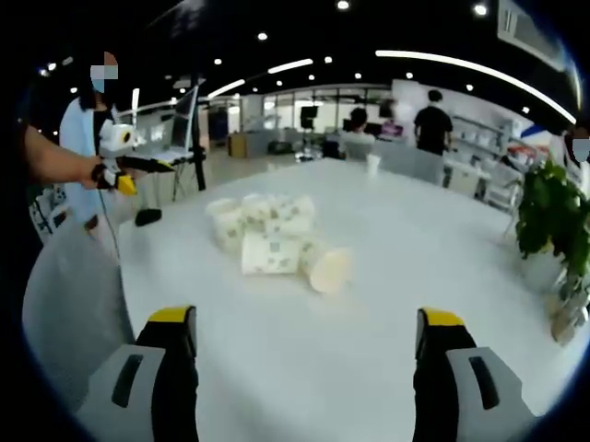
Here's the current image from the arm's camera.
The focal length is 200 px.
Measured along its longest side, the paper cup at <267, 253> is about 85 millimeters.
Edge to edge, the paper cup at <267, 253> spans 56 millimeters.
